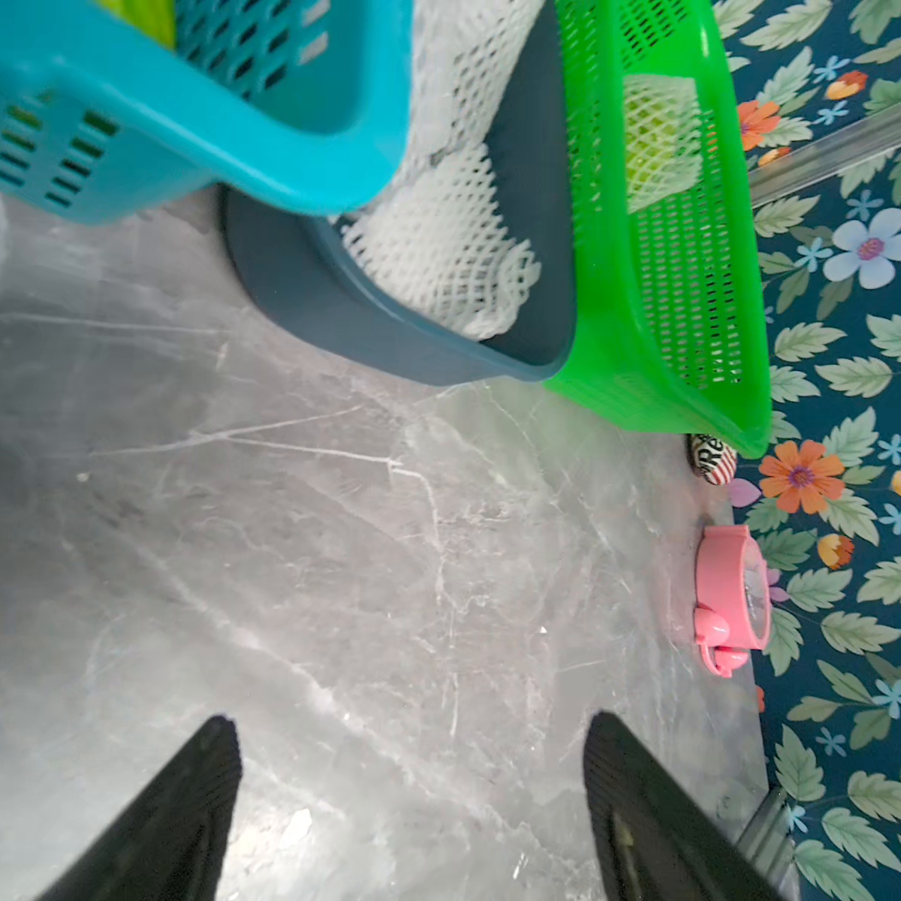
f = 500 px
My fingers reach the grey-blue tray seen at (x=349, y=311) once I move 2 centimetres left, 5 centimetres up and 11 centimetres forward.
